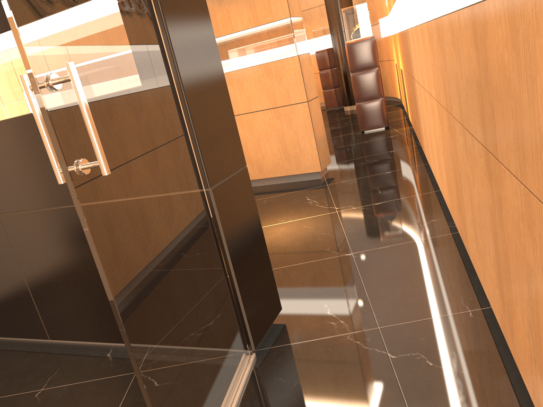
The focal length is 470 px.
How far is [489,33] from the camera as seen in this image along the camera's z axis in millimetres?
1432

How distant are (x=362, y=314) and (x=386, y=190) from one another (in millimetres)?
2258

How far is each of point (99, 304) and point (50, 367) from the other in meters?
0.52

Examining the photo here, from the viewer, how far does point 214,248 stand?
219cm

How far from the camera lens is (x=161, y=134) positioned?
185cm

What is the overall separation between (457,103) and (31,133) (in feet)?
7.17

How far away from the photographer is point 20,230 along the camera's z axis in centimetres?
279

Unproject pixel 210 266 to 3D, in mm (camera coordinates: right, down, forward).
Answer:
(-275, 284, 2109)

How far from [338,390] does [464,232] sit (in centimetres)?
131

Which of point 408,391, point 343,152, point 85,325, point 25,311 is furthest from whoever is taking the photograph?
point 343,152

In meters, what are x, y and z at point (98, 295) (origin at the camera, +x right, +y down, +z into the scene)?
(-1.00, 0.53, 2.73)

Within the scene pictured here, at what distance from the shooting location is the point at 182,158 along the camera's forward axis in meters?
2.00

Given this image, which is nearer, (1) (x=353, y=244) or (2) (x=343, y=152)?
(1) (x=353, y=244)

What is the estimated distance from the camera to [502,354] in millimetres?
2055

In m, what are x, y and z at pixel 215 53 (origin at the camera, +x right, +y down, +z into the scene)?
(-0.28, -0.74, 2.32)

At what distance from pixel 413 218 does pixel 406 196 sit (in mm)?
600

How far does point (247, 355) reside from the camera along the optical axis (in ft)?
7.86

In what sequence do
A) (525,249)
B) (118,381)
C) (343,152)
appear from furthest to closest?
(343,152), (118,381), (525,249)

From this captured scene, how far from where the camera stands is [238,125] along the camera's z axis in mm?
5770

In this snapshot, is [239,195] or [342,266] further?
[342,266]

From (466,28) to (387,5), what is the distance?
8.17 m

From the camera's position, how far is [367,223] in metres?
3.90

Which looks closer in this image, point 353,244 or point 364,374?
point 364,374
